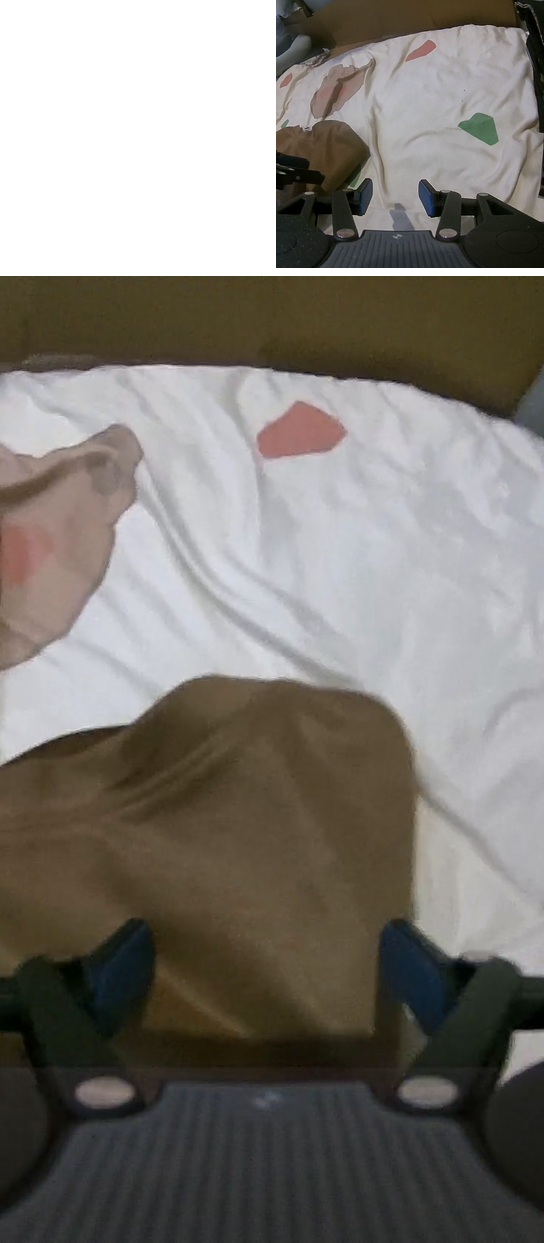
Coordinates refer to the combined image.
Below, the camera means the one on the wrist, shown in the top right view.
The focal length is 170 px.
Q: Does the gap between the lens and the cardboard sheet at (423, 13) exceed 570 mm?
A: no
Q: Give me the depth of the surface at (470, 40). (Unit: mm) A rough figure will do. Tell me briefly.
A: Approximately 311 mm.
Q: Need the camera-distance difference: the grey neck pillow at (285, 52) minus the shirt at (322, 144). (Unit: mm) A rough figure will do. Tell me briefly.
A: The grey neck pillow at (285, 52) is farther by 312 mm.
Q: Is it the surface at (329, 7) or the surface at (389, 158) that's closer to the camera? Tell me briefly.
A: Going with the surface at (389, 158).
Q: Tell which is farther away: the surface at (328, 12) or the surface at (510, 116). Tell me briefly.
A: It's the surface at (328, 12).
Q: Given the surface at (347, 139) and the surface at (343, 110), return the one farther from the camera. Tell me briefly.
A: It would be the surface at (343, 110).
